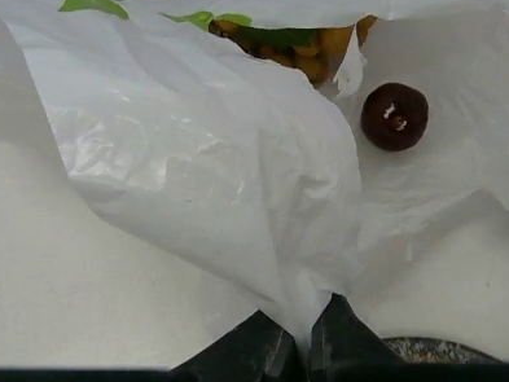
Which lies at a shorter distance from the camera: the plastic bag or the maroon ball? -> The plastic bag.
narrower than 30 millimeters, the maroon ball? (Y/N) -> N.
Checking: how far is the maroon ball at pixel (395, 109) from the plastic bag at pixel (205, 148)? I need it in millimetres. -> Approximately 291 millimeters.
